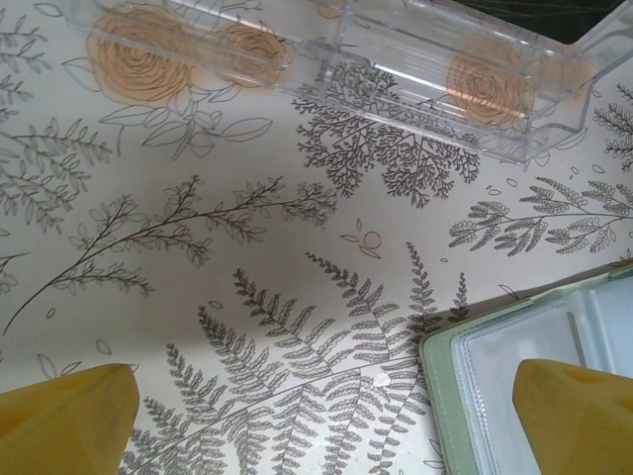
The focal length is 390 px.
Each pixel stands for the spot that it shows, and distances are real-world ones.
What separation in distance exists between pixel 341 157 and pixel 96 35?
0.346 ft

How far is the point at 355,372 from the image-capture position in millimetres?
158

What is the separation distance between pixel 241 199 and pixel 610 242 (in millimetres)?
175

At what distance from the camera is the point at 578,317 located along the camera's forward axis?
6.82 inches

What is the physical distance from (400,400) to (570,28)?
0.165 metres

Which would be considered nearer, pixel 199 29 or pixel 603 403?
pixel 603 403

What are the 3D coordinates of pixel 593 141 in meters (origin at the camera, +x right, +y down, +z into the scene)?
(0.133, -0.047, 0.184)

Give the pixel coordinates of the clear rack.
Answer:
[445,59]

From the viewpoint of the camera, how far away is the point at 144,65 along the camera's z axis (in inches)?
5.84

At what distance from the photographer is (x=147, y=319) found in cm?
14.5

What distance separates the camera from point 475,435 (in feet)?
0.542

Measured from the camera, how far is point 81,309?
14.0cm

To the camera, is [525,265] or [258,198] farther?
[525,265]

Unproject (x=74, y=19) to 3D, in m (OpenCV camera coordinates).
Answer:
(-0.093, -0.083, 0.145)

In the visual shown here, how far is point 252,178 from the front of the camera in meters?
0.154

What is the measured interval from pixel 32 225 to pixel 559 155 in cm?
22.5

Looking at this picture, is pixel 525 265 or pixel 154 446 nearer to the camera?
pixel 154 446

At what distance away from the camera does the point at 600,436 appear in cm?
6.7
